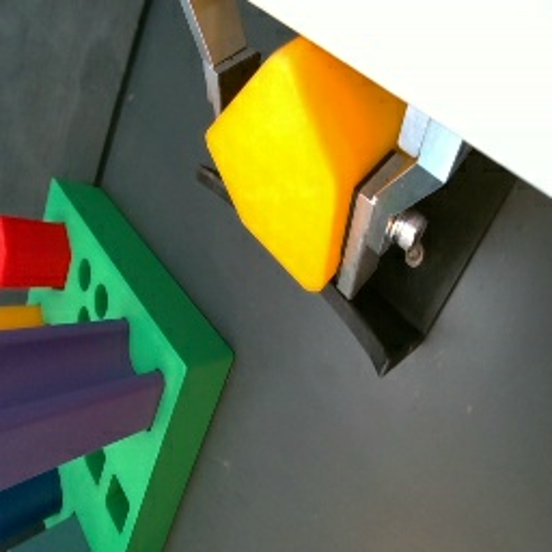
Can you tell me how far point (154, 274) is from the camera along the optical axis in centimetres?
28.9

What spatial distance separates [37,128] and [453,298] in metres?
0.391

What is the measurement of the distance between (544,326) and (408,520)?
0.106m

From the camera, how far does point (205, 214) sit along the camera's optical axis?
28.1cm

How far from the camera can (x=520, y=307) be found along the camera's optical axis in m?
0.162

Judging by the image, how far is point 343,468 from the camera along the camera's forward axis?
213 mm

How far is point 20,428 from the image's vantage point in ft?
0.533

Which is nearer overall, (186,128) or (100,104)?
(186,128)

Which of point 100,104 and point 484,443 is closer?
point 484,443

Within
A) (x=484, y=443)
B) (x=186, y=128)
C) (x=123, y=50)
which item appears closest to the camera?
(x=484, y=443)

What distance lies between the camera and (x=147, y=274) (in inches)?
11.15

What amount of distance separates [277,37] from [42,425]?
0.768ft

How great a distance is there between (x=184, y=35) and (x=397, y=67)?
10.86 inches

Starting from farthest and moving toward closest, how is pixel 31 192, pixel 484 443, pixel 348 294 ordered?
1. pixel 31 192
2. pixel 484 443
3. pixel 348 294

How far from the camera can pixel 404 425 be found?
0.192 meters

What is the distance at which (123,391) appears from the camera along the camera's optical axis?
208 millimetres

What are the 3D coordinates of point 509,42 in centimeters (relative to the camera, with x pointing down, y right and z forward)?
(-3.1, 4.2, 5.9)

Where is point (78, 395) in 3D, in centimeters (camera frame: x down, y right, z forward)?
(4.9, -10.7, 18.8)

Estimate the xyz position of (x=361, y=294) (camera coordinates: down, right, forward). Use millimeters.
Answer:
(6, 46, 170)

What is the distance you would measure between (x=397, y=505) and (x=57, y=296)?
321 mm

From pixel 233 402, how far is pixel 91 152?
253 millimetres

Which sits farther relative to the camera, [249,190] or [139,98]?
[139,98]

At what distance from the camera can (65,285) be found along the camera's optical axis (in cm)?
31.4
